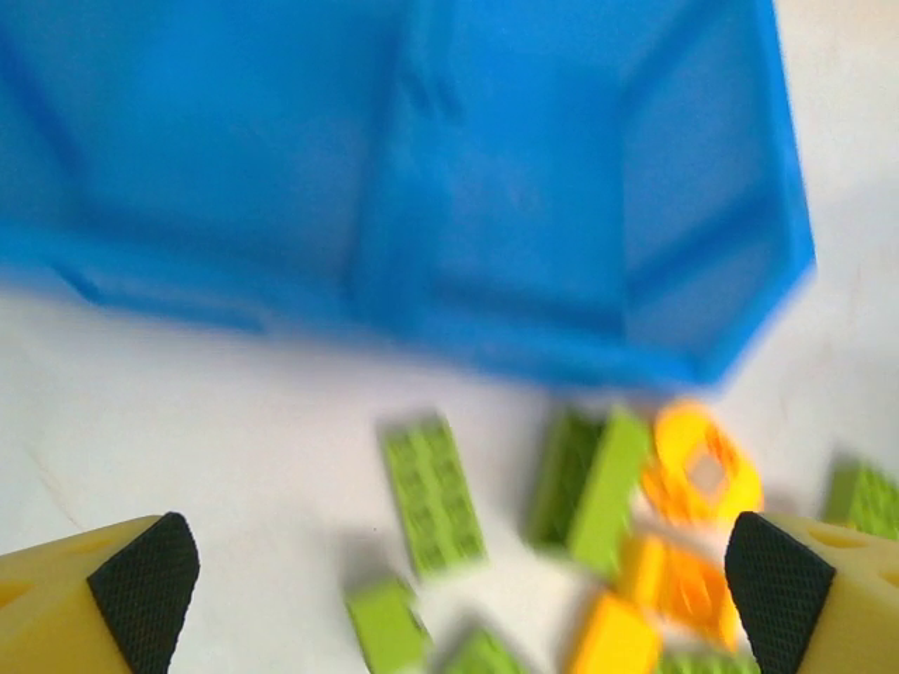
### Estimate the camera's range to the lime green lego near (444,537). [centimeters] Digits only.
24

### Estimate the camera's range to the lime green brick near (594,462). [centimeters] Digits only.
24

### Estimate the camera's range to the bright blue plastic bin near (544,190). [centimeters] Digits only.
32

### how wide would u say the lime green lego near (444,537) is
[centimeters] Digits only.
3

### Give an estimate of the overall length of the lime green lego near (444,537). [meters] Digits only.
0.06

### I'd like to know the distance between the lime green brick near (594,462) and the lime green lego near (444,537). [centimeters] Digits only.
7

